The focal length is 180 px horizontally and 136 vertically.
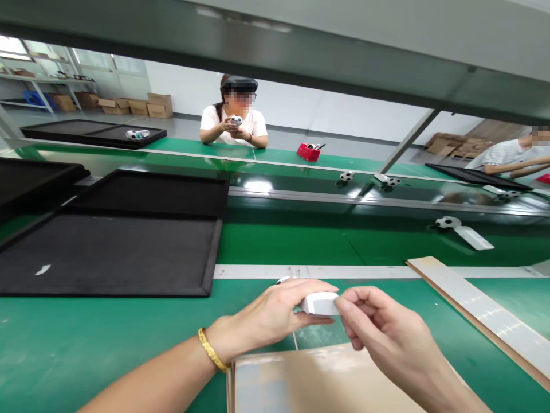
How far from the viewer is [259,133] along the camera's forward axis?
1.27m

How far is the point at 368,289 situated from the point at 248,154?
4.323 ft

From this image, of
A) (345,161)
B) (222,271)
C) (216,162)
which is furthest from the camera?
(345,161)

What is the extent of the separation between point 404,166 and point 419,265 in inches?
60.19

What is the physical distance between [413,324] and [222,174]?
1.20 metres

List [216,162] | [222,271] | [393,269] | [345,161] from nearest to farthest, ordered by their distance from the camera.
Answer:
[222,271] < [393,269] < [216,162] < [345,161]

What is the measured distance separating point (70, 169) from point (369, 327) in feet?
2.99

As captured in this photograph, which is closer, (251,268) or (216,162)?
(251,268)

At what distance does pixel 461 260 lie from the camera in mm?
669

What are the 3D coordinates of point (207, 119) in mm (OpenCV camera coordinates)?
(-439, -738, 1126)

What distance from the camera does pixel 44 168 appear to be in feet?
1.70

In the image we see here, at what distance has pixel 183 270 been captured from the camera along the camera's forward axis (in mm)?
353

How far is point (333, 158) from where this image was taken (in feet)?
4.40

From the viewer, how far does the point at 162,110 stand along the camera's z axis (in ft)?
14.28

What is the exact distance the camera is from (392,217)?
65.84 inches

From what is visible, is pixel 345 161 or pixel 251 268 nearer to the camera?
pixel 251 268

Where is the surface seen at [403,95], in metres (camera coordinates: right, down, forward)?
(0.526, -0.610, 0.817)

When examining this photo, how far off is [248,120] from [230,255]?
119.8cm

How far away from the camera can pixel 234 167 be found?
122.9cm

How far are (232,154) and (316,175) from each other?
0.65 meters

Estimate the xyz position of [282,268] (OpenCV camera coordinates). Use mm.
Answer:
(16, 194, 428)

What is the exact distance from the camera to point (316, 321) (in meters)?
0.23
